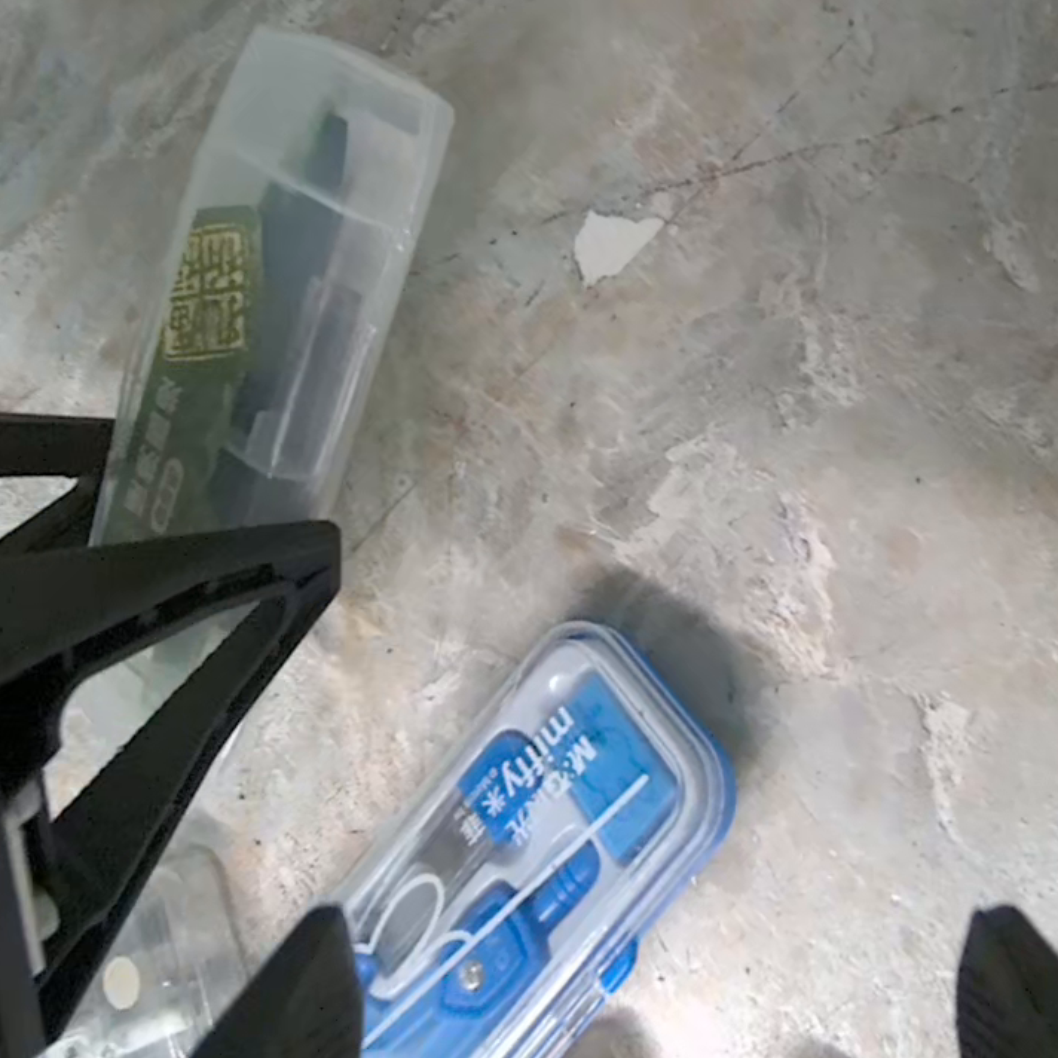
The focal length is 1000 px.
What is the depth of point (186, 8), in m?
0.27
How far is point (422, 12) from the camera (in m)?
0.25
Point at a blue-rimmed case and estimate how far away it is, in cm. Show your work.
Location: (513, 886)
Opposite edges: (357, 869), (571, 1040)
Span in pixels = sqrt((571 - 357)**2 + (1040 - 869)**2) = 274 px
Real span ~ 5.4 cm
Depth = focal length * real span / span in pixels = 1000 * 5.4 / 274 = 19.7 cm
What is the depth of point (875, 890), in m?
0.19
